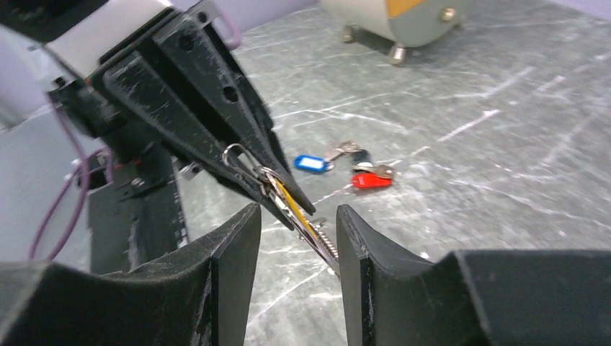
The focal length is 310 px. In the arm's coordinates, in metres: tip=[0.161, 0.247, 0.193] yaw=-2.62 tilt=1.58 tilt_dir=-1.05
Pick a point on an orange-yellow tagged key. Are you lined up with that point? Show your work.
Orange-yellow tagged key: at (294, 205)
Going straight down, the gripper lands at: (313, 246)
Offset right in the image ≈ -0.007 m
Offset up in the image ≈ 0.016 m
Image right, in the arm's axes = (cos(yaw), sin(yaw)) = (cos(-2.62), sin(-2.62)) = (-0.867, -0.498)
Image up, in the arm's axes = (-sin(yaw), cos(yaw)) = (0.498, -0.867)
Move = offset right × image right + offset up × image up = -0.007 × (-0.867, -0.498) + 0.016 × (0.498, -0.867) = (0.014, -0.010) m
Target = tip + move = (0.161, 0.247) + (0.014, -0.010) = (0.175, 0.237) m
Length of the move = √(0.014² + (-0.010)²) = 0.017 m
Lined up (within 0.02 m)? 0.017 < 0.02, so yes
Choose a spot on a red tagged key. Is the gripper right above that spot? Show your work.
Red tagged key: at (372, 181)
Going straight down, the gripper lands at: (313, 246)
Offset right in the image ≈ 0.045 m
Offset up in the image ≈ 0.151 m
Image right, in the arm's axes = (cos(yaw), sin(yaw)) = (cos(-2.62), sin(-2.62)) = (-0.867, -0.498)
Image up, in the arm's axes = (-sin(yaw), cos(yaw)) = (0.498, -0.867)
Move = offset right × image right + offset up × image up = 0.045 × (-0.867, -0.498) + 0.151 × (0.498, -0.867) = (0.036, -0.153) m
Target = tip + move = (0.161, 0.247) + (0.036, -0.153) = (0.197, 0.094) m
Length of the move = √(0.036² + (-0.153)²) = 0.157 m
Lined up (within 0.02 m)? 0.157 ≥ 0.02, so no
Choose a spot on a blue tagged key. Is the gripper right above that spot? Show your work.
Blue tagged key: at (311, 163)
Going straight down, the gripper lands at: (313, 246)
Offset right in the image ≈ -0.028 m
Offset up in the image ≈ 0.190 m
Image right, in the arm's axes = (cos(yaw), sin(yaw)) = (cos(-2.62), sin(-2.62)) = (-0.867, -0.498)
Image up, in the arm's axes = (-sin(yaw), cos(yaw)) = (0.498, -0.867)
Move = offset right × image right + offset up × image up = -0.028 × (-0.867, -0.498) + 0.190 × (0.498, -0.867) = (0.119, -0.151) m
Target = tip + move = (0.161, 0.247) + (0.119, -0.151) = (0.280, 0.096) m
Length of the move = √(0.119² + (-0.151)²) = 0.192 m
Lined up (within 0.02 m)? 0.192 ≥ 0.02, so no
